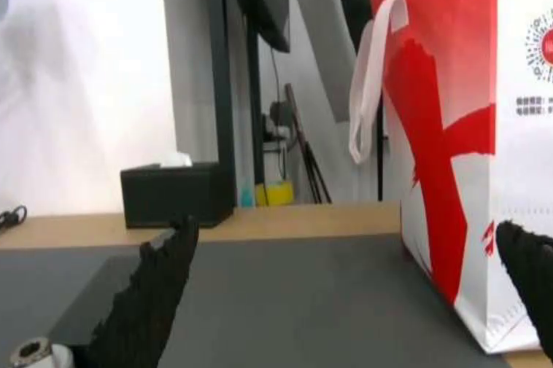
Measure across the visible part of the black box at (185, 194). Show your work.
Real size ≈ 22.6 cm
Edges: (123, 196), (234, 194)
Apparent size = sqrt((234 - 123)^2 + (196 - 194)^2) = 111 px
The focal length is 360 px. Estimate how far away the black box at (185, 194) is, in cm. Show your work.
Distance = focal length * real size / apparent size = 360 * 22.6 / 111 = 73.3 cm
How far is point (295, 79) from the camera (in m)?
2.801
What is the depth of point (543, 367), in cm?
29.2
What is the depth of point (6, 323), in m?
0.397
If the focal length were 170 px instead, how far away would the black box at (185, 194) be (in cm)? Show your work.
Distance = focal length * real size / apparent size = 170 * 22.6 / 111 = 34.6 cm
